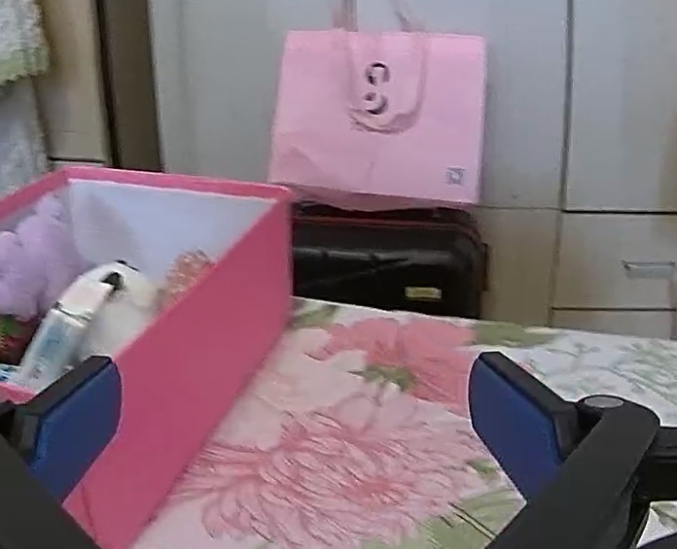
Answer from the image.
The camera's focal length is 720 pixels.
Quick one: depth of the surface at (214,332) (inches)?
About 16.5 in
depth of the surface at (591,321)
Give it in inches.
About 50.4 in
the depth at the surface at (521,93) (inches)?
About 44.3 in
Need depth of the surface at (338,211) from the camera. Give it in inches.
About 44.9 in
